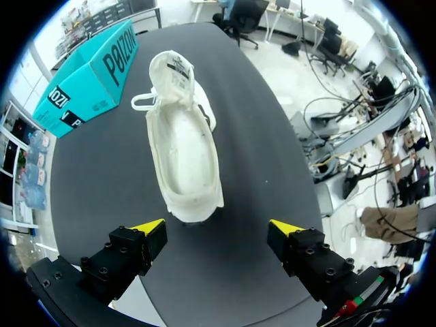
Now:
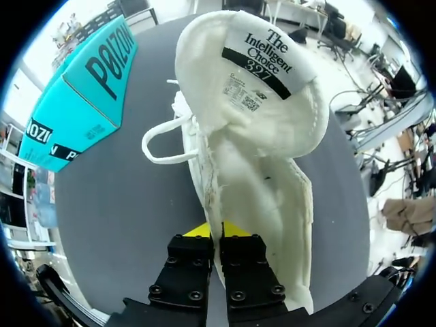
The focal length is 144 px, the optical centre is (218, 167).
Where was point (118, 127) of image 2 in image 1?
[117, 105]
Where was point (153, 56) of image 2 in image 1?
[149, 57]
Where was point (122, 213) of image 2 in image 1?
[109, 160]
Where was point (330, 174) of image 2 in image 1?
[264, 144]
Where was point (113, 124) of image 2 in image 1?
[114, 102]
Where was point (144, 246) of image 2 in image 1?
[118, 182]
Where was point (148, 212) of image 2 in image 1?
[127, 158]
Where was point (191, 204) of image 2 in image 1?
hidden
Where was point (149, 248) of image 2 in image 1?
[121, 183]
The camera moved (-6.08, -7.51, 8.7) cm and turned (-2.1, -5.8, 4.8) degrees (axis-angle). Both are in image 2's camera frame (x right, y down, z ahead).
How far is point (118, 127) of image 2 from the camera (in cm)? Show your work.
Match in image 1: (117, 105)
Lens distortion: too large to triangulate
Depth by eye ≈ 20.9 cm
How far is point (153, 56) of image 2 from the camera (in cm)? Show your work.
Match in image 1: (149, 57)
Lens distortion: too large to triangulate
Depth by eye ≈ 26.9 cm
